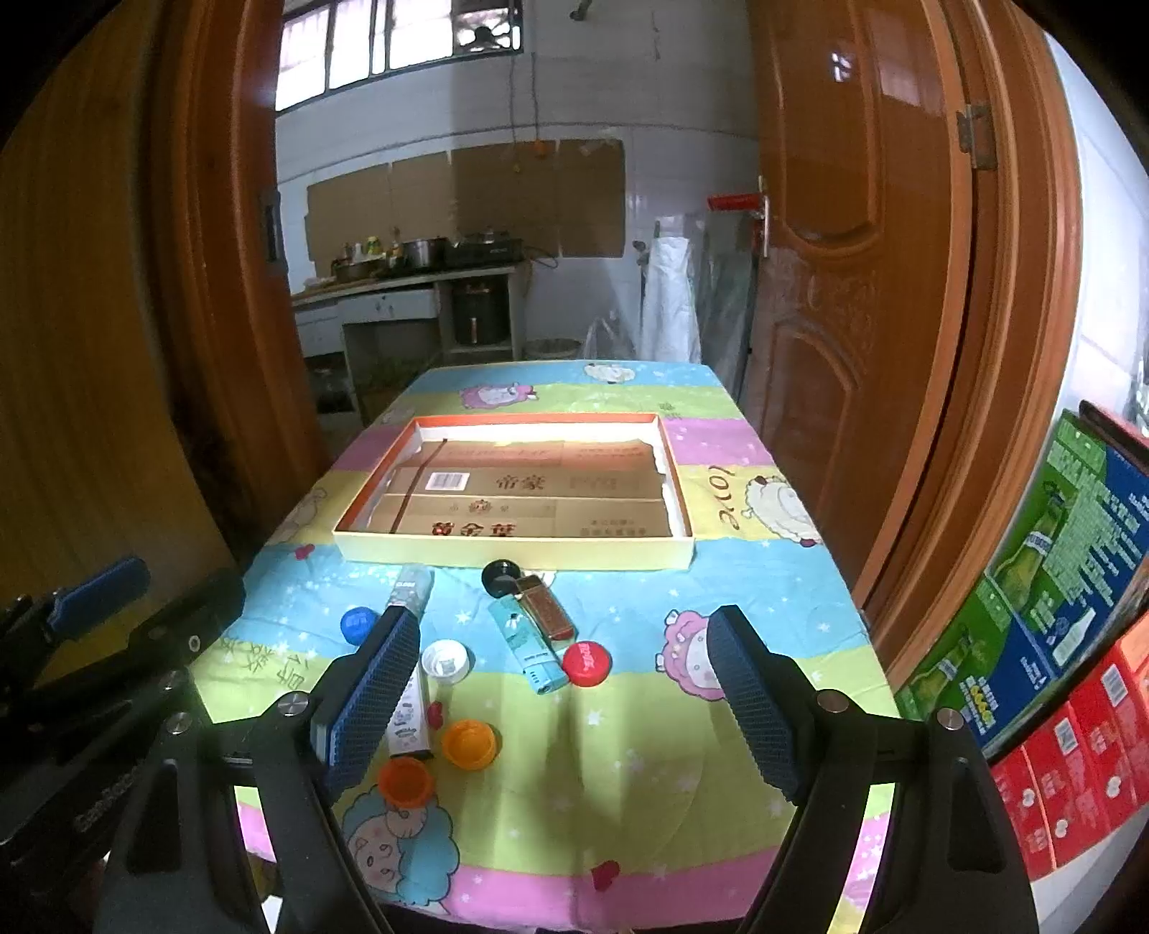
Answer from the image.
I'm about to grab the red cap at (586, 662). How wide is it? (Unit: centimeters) 3.1 cm
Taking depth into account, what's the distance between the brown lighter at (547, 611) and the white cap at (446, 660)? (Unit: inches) 3.0 in
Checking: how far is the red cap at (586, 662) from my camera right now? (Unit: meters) 0.259 m
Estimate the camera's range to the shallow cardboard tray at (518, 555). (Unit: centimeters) 33.7 cm
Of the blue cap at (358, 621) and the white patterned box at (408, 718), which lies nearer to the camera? the white patterned box
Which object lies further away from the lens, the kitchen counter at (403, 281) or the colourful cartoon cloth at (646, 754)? the kitchen counter
